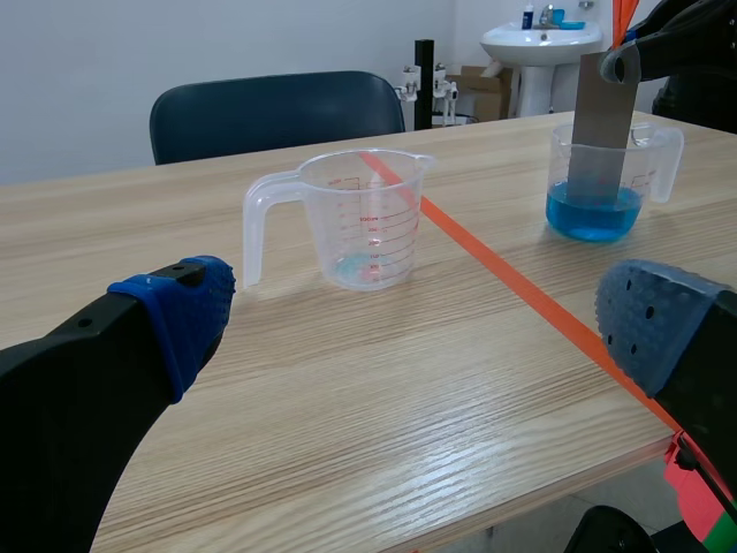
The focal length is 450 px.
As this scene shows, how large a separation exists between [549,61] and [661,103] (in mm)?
582

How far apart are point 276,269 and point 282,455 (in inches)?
7.23

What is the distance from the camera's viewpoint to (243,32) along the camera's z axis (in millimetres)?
1961

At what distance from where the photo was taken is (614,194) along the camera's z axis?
368mm

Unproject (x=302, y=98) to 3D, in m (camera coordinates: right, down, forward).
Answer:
(-0.123, -0.326, 0.791)

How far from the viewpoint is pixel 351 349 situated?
286 millimetres

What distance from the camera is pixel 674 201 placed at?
0.47 metres

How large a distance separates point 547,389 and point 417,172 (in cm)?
15.9

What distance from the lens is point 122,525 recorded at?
192 mm

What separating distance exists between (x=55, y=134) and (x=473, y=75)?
203.9 cm

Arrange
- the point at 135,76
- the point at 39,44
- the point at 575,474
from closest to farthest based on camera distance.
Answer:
the point at 575,474 → the point at 39,44 → the point at 135,76

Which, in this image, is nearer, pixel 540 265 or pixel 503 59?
pixel 540 265

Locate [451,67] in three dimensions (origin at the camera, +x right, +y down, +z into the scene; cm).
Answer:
(46.7, -127.6, 264.4)

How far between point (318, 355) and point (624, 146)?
319mm

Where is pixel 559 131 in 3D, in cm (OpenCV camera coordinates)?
(16.7, -13.7, 40.2)

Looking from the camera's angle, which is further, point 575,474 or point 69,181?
point 69,181

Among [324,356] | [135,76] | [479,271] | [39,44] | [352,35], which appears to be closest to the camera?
[324,356]

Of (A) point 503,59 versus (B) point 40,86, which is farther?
(A) point 503,59

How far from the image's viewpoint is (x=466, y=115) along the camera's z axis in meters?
2.58

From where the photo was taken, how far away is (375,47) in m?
2.33

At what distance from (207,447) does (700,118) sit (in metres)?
2.59

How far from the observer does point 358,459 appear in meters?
0.22

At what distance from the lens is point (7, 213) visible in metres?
0.49
